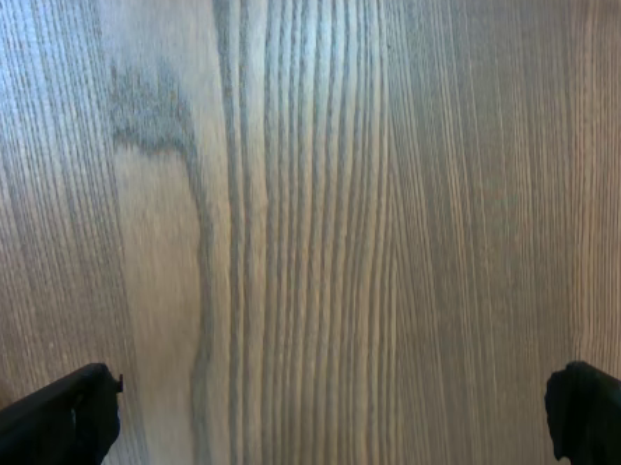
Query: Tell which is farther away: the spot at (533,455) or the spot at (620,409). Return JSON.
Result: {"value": "spot at (533,455)"}
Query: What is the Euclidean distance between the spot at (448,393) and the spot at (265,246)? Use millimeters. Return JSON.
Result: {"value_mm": 148}
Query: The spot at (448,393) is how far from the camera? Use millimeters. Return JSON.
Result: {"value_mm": 282}
